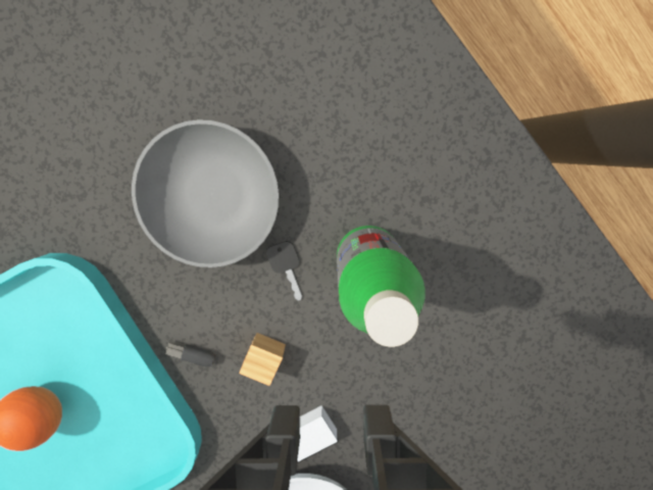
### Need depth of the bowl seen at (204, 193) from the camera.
41.5 centimeters.

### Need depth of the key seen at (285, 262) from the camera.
42.8 centimeters.

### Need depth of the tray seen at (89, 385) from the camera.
45.5 centimeters.

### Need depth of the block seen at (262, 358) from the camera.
41.9 centimeters.

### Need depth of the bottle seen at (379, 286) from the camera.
28.5 centimeters.

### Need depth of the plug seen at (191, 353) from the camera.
43.5 centimeters.

